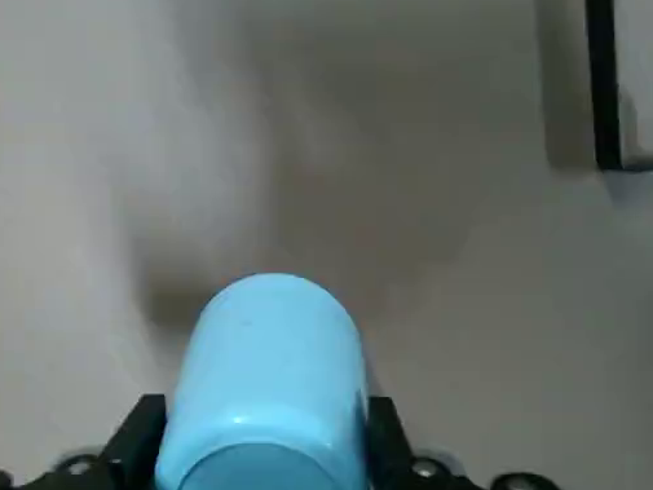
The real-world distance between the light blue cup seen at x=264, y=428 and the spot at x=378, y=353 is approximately 96 mm.
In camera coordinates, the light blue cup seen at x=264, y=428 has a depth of 113 mm.
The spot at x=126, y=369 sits 199 mm from the camera.
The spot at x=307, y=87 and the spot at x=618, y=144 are 114 mm apart.
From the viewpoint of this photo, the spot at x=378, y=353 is 202 mm away.
